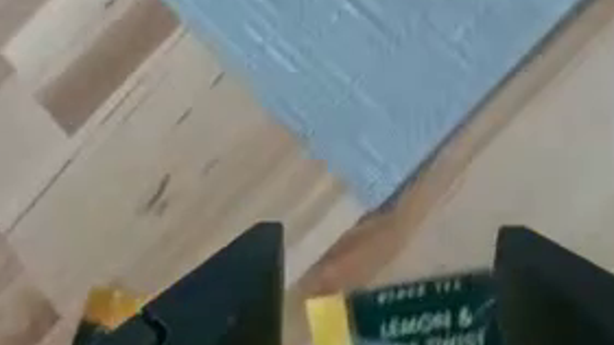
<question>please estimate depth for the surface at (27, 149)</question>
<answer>The surface at (27, 149) sits about 24.2 centimeters away.</answer>
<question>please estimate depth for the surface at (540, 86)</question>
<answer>Around 19.8 centimeters.</answer>
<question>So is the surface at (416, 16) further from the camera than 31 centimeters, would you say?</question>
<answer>no</answer>
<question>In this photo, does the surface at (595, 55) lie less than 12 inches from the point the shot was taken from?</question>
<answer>yes</answer>
